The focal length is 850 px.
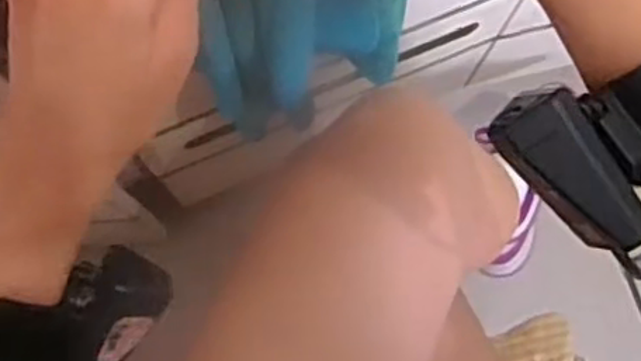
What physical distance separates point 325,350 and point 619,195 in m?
0.224

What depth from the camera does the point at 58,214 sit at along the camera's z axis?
31.2cm

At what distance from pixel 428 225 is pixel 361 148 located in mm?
60

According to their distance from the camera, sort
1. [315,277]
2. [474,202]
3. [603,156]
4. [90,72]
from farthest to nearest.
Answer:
[474,202]
[315,277]
[603,156]
[90,72]

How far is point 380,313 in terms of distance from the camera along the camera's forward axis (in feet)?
1.660

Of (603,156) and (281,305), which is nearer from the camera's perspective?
(603,156)

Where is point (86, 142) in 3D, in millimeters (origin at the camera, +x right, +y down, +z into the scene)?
(-84, -14, 304)

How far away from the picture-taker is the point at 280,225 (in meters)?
0.508

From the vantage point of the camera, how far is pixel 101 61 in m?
0.287

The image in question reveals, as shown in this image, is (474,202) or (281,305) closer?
(281,305)

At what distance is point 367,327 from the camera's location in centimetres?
50.7

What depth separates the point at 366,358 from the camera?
50.9cm

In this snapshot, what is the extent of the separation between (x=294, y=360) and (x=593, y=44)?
0.264m

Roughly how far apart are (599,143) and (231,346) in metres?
0.265

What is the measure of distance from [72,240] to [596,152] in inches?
7.96

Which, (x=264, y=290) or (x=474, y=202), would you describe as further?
(x=474, y=202)

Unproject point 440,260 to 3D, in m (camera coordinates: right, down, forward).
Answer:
(0.073, 0.047, 0.533)

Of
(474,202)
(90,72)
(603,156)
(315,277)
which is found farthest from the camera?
(474,202)

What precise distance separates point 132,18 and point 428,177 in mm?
260

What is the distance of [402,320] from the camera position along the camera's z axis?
51.2 centimetres

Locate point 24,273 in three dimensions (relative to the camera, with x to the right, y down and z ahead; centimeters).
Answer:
(-10.9, 3.3, 31.6)

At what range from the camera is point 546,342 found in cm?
70.1

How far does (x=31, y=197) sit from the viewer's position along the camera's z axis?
309 mm
